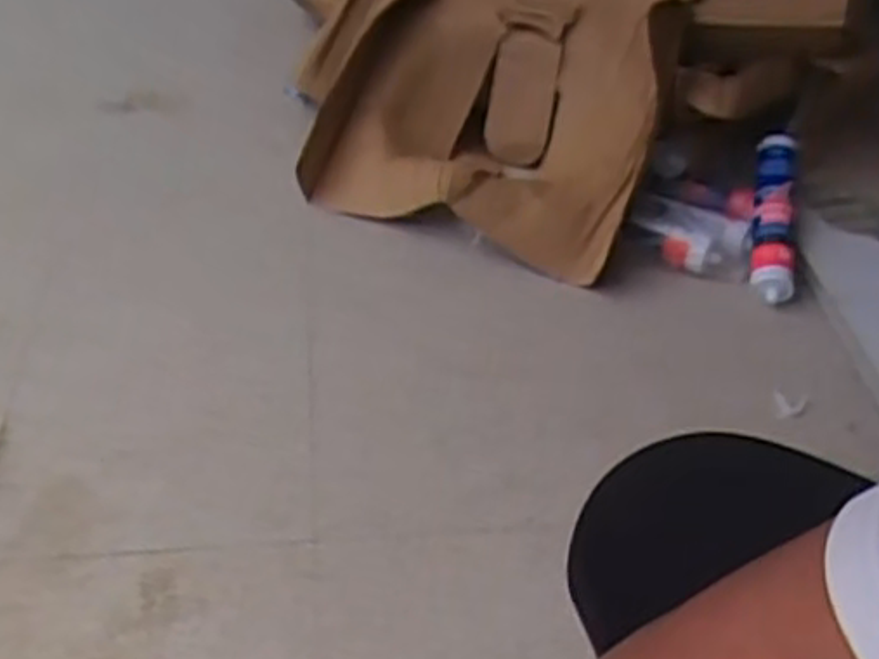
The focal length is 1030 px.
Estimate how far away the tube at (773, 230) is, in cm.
125.8
